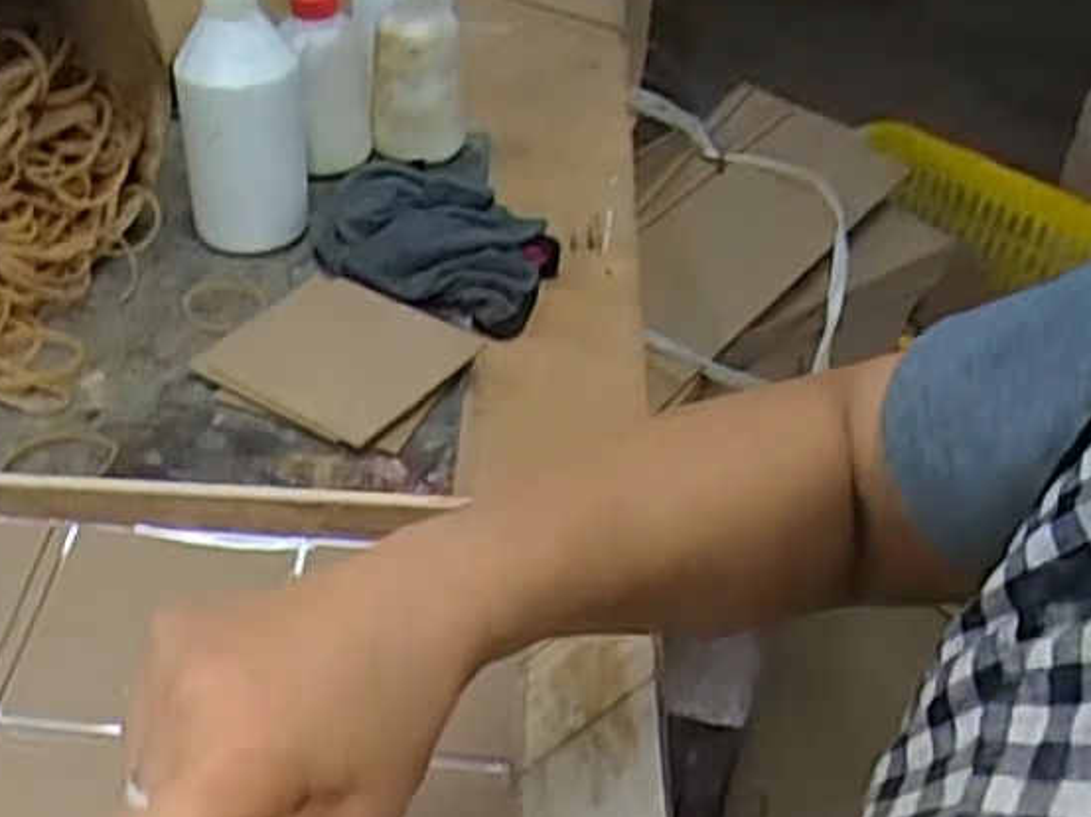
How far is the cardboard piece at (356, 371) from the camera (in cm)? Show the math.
Endpoints: (190, 366), (484, 341)
Actual size ≈ 15.7 cm
Apparent size = √((484 - 190)² + (366 - 341)²) = 295 px
Focal length ≈ 1210 px
Distance from the camera = focal length × actual size / apparent size = 1210 × 15.7 / 295 = 64.4 cm
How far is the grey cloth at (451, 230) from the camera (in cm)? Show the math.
Endpoints: (334, 187), (554, 275)
Actual size ≈ 14.0 cm
Apparent size = √((554 - 334)² + (275 - 187)²) = 237 px
Distance from the camera = focal length × actual size / apparent size = 1210 × 14.0 / 237 = 71.5 cm
